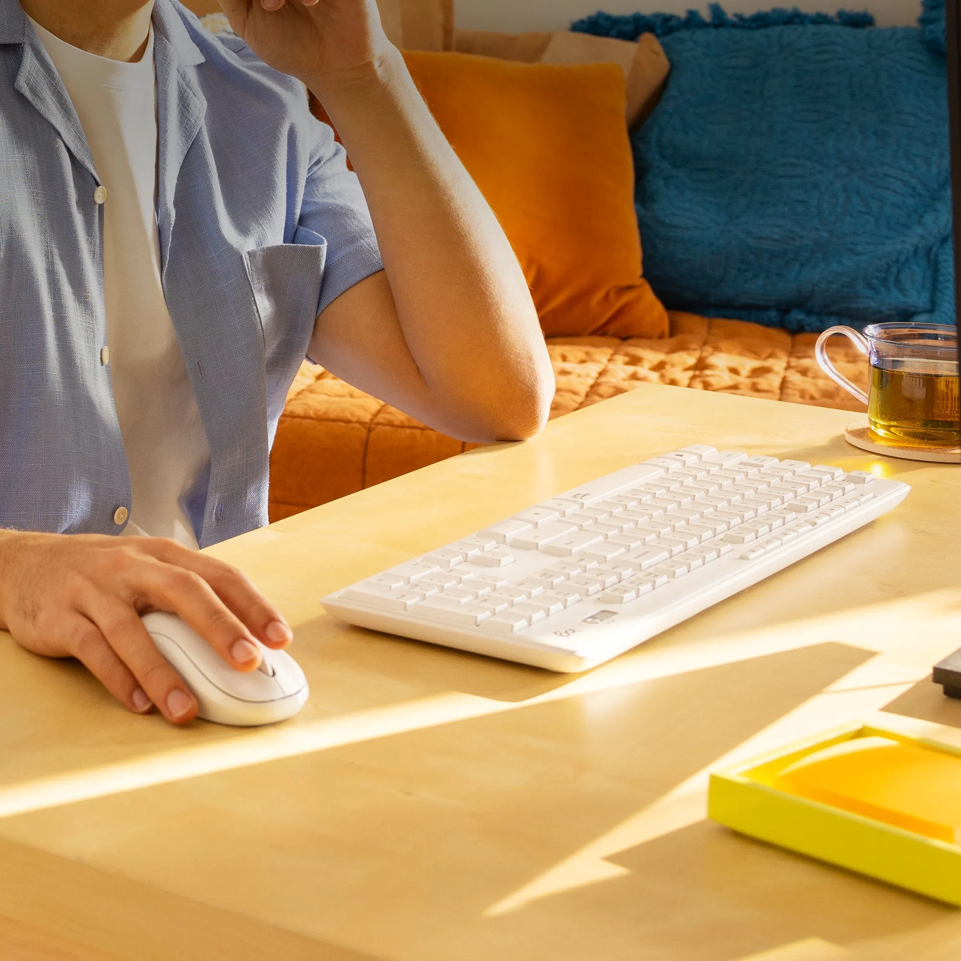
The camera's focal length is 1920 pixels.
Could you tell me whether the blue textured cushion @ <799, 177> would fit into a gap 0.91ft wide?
No
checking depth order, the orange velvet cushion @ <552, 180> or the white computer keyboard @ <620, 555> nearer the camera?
white computer keyboard
